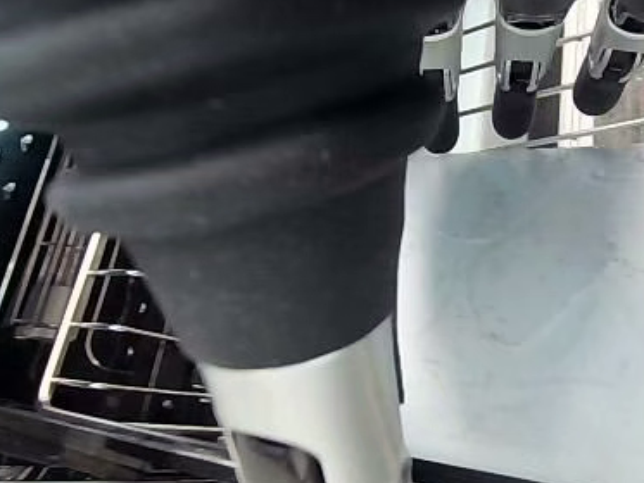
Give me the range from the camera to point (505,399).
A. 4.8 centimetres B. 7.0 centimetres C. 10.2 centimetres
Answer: C
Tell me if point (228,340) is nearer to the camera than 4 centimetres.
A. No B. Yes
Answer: A
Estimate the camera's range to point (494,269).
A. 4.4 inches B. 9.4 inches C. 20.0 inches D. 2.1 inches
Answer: A
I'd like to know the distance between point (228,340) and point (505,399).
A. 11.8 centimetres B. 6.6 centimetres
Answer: B
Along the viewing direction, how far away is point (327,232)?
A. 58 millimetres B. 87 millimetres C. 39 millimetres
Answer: A
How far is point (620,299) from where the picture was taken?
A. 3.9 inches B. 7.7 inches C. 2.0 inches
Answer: A
